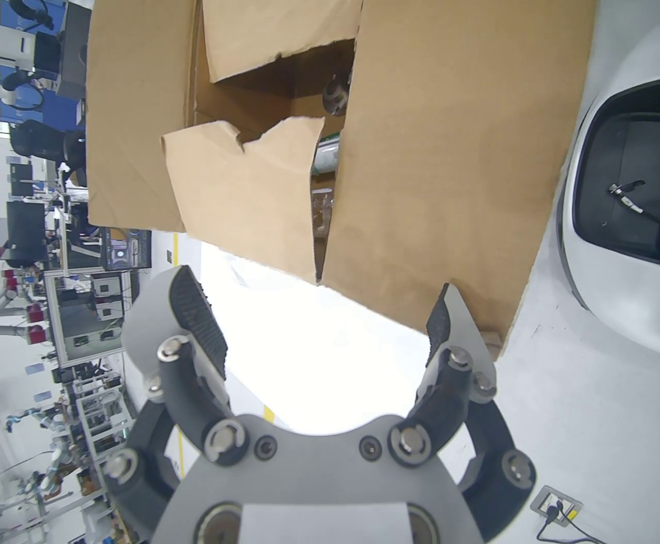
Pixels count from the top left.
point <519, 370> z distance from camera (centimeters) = 73.2
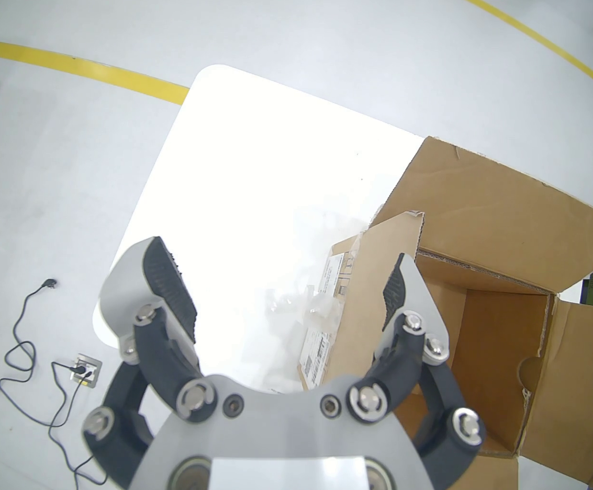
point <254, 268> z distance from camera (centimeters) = 42.4
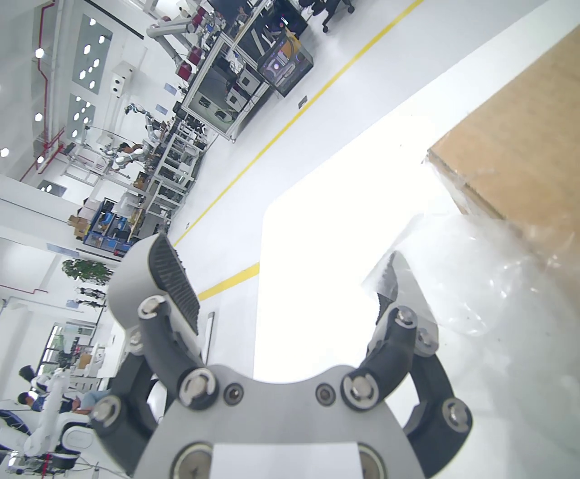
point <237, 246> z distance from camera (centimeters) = 213.6
